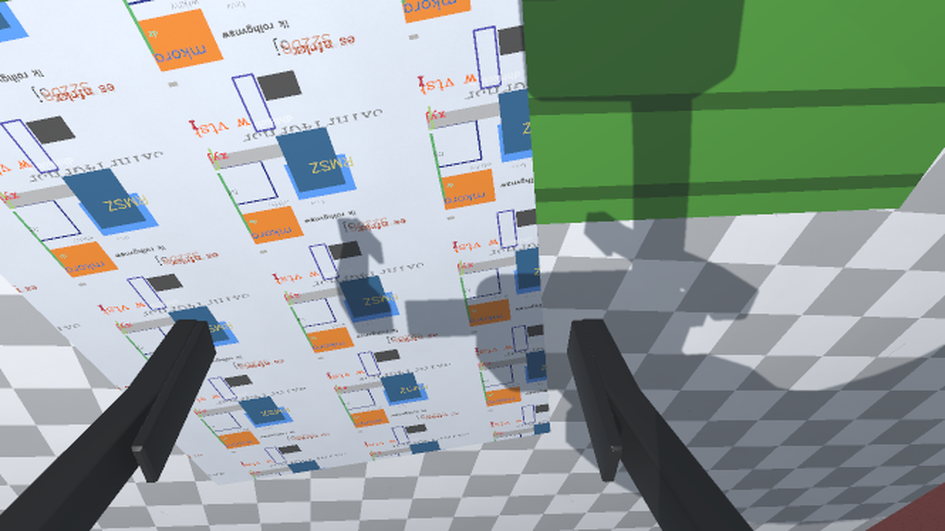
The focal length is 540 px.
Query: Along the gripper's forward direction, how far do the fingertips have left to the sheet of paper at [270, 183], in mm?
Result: 82 millimetres.
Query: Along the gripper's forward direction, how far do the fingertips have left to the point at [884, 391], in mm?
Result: 139 millimetres.
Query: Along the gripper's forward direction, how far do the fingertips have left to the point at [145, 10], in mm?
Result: 71 millimetres.
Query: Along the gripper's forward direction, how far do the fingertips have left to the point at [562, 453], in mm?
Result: 131 millimetres.
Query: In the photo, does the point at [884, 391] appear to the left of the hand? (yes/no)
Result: No.
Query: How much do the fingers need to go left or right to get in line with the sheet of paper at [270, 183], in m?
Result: 0.049 metres to the left.
